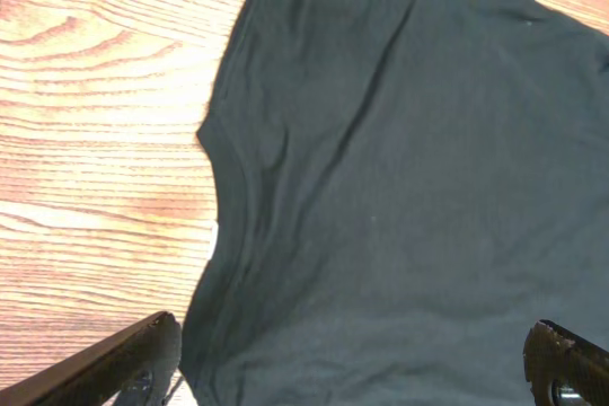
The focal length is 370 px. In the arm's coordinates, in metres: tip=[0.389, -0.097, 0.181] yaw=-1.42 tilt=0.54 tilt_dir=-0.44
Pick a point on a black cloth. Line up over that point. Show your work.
Black cloth: pixel (462, 156)
Where the gripper would land: (274, 244)
Gap right in the picture ≈ 0.162 m
Gap up in the picture ≈ 0.074 m
Picture right, in the arm's axes = (cos(yaw), sin(yaw)) = (cos(-1.42), sin(-1.42)) = (0.150, -0.989)
Picture up, in the arm's axes = (-sin(yaw), cos(yaw)) = (0.989, 0.150)
Move = gap right * picture right + gap up * picture up = 0.162 * (0.150, -0.989) + 0.074 * (0.989, 0.150) = (0.097, -0.149) m
Target = tip + move = (0.389, -0.097) + (0.097, -0.149) = (0.486, -0.246) m
Distance to move = sqrt(0.097^2 + (-0.149)^2) = 0.178 m
Lined up before moving (within 0.02 m)? 0.178 >= 0.02, so no
